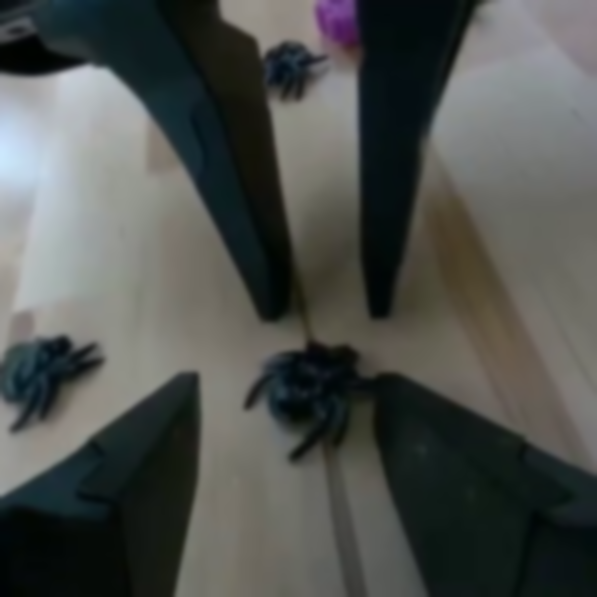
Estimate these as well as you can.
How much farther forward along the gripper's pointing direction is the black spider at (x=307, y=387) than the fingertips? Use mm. 6 millimetres ahead.
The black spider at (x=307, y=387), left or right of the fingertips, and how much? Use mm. Probably 4 millimetres to the right.
